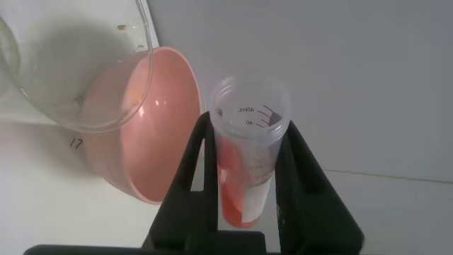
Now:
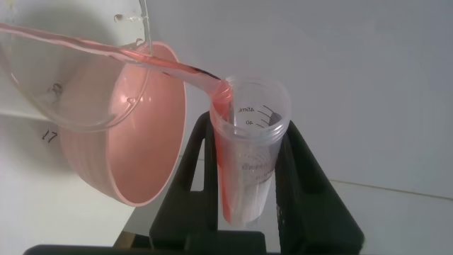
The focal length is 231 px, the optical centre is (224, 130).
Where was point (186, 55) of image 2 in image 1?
[197, 58]
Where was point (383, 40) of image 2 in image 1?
[400, 18]
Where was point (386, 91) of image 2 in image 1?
[408, 72]
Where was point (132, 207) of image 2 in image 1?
[155, 206]
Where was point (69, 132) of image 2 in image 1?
[89, 137]
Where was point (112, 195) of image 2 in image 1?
[132, 194]
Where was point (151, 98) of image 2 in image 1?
[166, 102]
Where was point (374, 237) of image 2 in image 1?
[414, 232]
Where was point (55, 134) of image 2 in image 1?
[81, 140]
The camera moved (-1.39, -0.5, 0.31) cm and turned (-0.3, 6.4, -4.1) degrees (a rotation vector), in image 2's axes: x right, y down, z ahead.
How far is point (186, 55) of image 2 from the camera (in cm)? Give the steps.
Same point in image 1: (197, 58)
Lens distortion: small
Without the rotation = (197, 58) rotated by (0.3, -6.4, 4.1) degrees = (176, 53)
Disparity in x = 176 − 186 = -10 px
Pixels from centre = 176 − 224 = -48 px
Depth = (focal length × move right − pixels from centre × move ahead) / disparity = (231 × (-1.39) − (-48) × 0.31) / (-10) = (-321.09 − (-14.88)) / (-10) = -306.21 / (-10) = 30.6 cm
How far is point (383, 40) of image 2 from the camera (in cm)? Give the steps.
Same point in image 1: (400, 18)
Lens distortion: small
Without the rotation = (400, 18) rotated by (0.3, -6.4, 4.1) degrees = (369, 36)
Disparity in x = 369 − 383 = -14 px
Pixels from centre = 369 − 224 = 145 px
Depth = (focal length × move right − pixels from centre × move ahead) / disparity = (231 × (-1.39) − 145 × 0.31) / (-14) = (-321.09 − 44.95) / (-14) = -366.04 / (-14) = 26.1 cm
